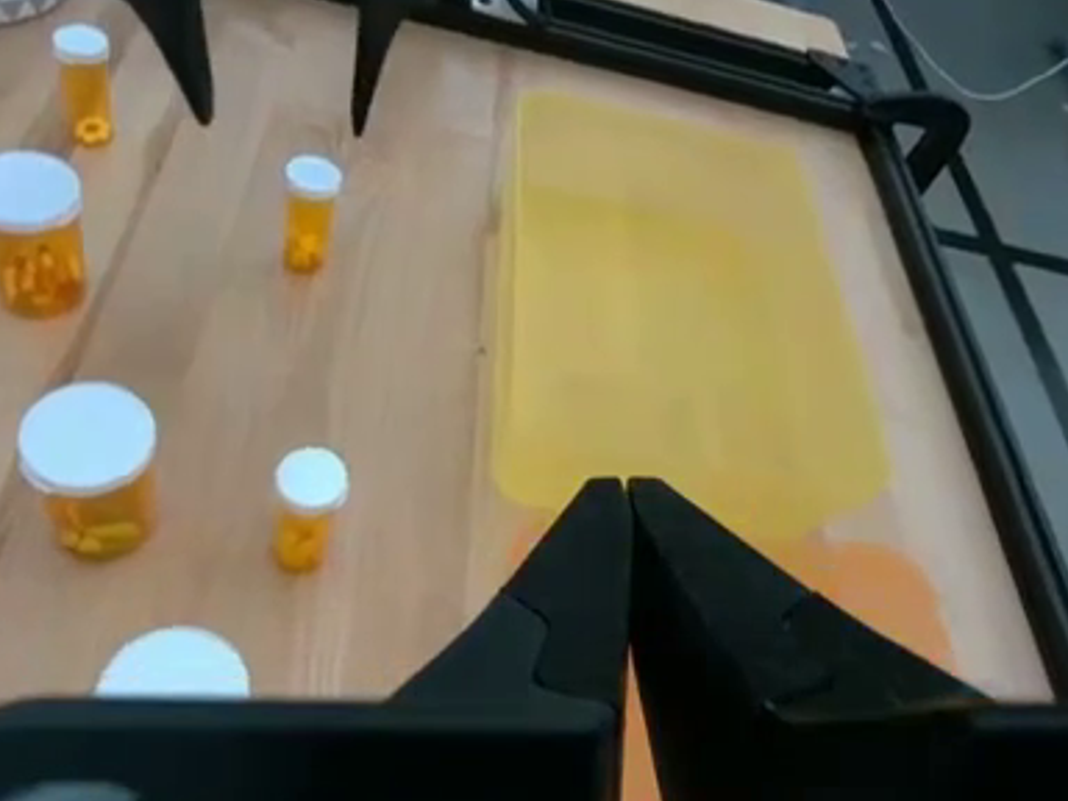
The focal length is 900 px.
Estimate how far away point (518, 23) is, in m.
0.662
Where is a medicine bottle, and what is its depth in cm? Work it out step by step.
Location: (23, 187)
Opposite edges: (19, 150), (30, 314)
Apparent span = √((30 - 19)² + (314 - 150)²) = 164 px
Actual span ≈ 7.5 cm
Distance from the camera = focal length · actual span / apparent span = 900 · 7.5 / 164 = 41.2 cm
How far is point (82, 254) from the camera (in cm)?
42.0
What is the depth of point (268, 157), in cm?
52.9
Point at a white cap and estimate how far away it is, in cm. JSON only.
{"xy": [87, 440], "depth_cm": 32.0}
